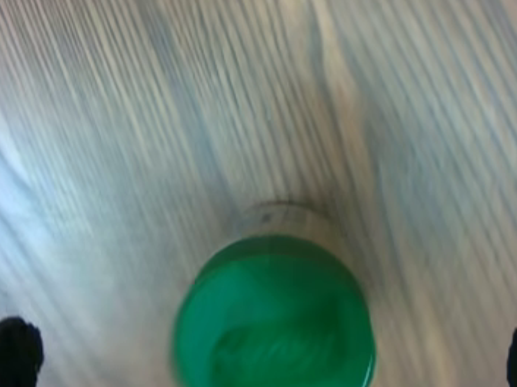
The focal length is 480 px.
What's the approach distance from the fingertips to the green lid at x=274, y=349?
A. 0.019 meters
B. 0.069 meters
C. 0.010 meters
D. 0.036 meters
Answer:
D
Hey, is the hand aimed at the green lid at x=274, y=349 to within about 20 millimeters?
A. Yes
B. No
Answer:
B
